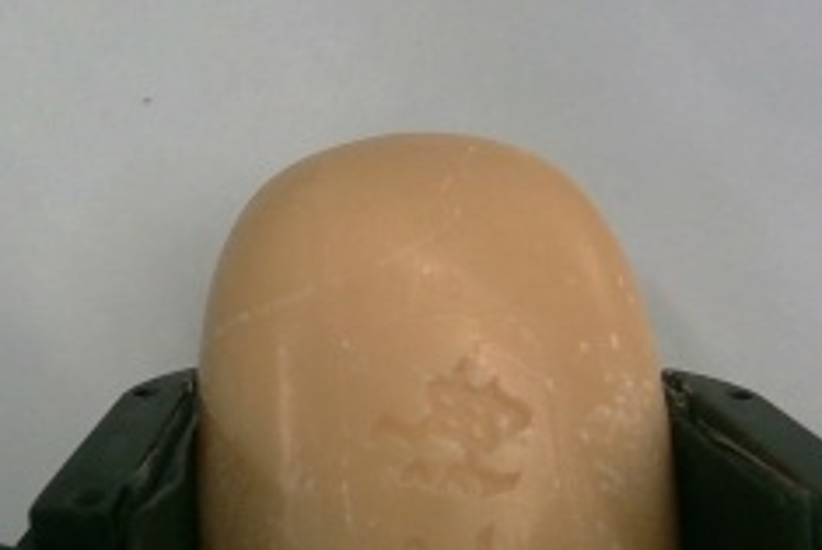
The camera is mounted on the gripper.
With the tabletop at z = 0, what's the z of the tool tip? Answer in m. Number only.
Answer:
0.037
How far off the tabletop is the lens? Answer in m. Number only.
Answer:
0.147
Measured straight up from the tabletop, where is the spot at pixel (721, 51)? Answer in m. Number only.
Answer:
0.000
